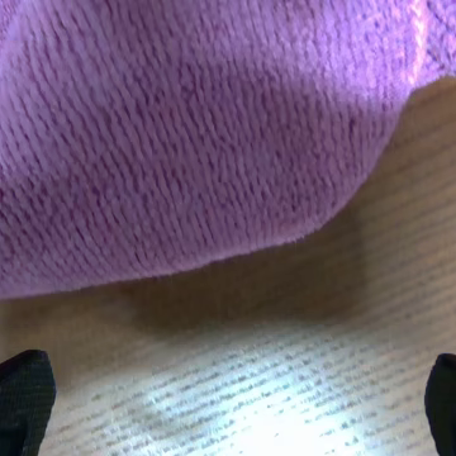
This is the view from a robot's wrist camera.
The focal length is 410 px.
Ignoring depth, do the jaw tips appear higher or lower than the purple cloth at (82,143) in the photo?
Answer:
lower
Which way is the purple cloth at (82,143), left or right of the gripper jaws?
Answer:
left
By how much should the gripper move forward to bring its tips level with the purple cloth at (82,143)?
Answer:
about 0.6 cm
